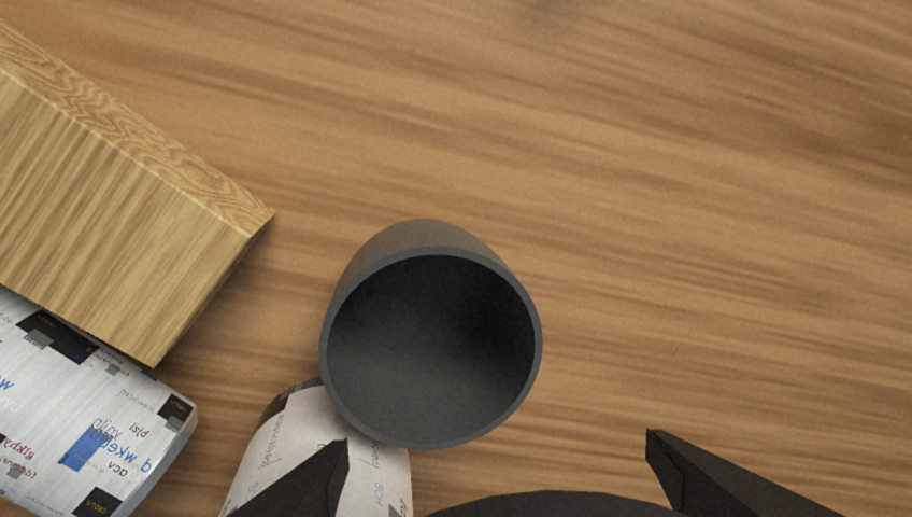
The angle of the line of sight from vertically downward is 19 degrees.
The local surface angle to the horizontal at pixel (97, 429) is 47 degrees.
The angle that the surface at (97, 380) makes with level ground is 75 degrees.
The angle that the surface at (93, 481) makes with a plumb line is 71 degrees.
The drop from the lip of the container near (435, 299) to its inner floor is 5 cm.
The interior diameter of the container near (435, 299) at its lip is 6 cm.
